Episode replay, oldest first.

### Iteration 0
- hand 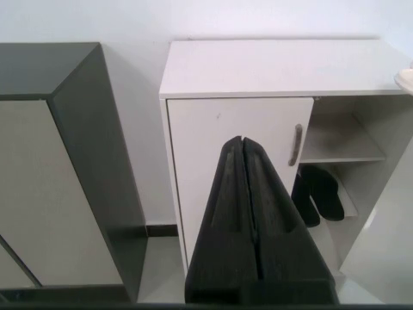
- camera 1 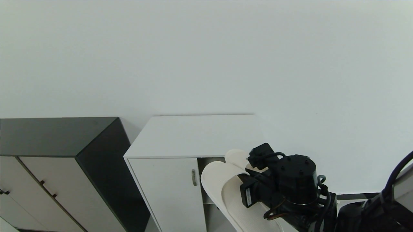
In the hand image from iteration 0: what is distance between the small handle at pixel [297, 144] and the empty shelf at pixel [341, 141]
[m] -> 0.207

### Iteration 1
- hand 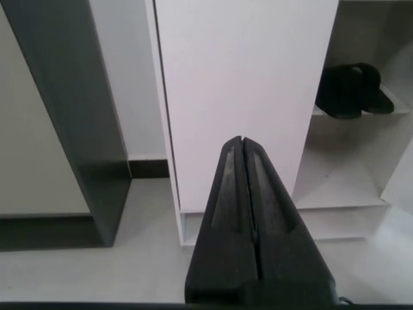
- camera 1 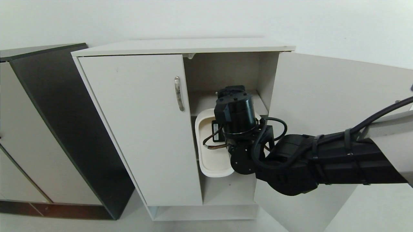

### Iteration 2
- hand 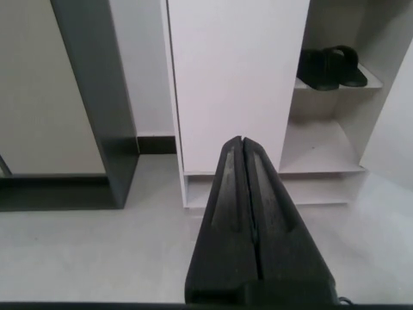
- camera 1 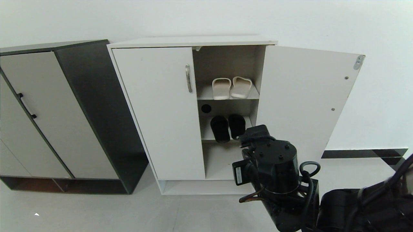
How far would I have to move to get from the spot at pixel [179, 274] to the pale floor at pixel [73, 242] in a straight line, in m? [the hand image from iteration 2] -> 0.289
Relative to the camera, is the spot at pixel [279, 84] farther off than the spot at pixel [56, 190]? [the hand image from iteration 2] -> No
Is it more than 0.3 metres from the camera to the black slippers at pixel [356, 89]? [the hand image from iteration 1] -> Yes
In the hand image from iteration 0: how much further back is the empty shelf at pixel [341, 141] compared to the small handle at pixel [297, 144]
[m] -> 0.140
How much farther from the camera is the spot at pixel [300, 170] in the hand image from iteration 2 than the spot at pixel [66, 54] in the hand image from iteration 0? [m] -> 0.119
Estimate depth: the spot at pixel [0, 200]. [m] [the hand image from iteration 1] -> 0.578
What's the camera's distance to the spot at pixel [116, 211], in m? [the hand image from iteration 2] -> 0.786
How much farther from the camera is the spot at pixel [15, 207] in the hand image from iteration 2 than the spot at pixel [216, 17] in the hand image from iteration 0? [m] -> 0.158
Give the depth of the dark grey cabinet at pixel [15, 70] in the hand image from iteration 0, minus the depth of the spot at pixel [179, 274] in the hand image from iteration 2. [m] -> -0.093
